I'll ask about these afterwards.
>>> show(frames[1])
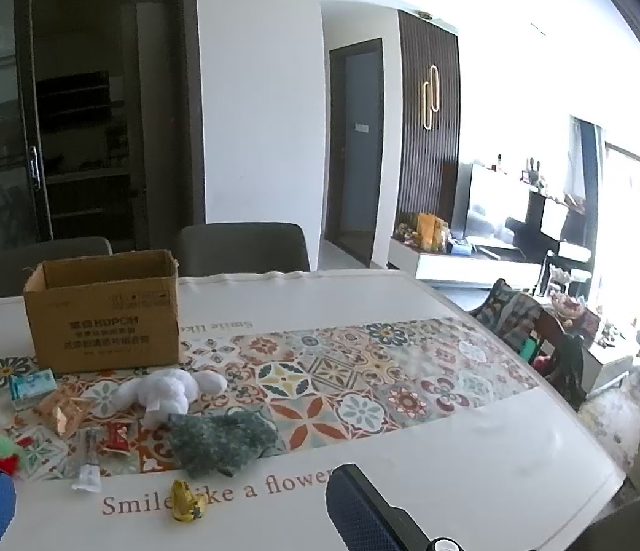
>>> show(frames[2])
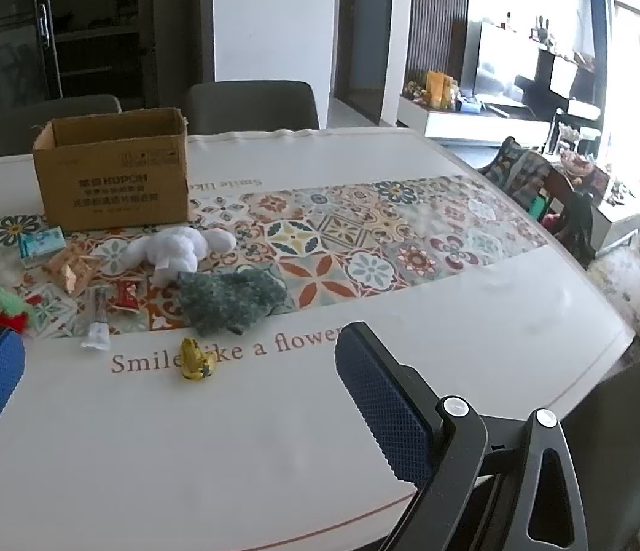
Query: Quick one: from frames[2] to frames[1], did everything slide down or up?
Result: Down.
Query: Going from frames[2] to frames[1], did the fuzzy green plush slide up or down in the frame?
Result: Down.
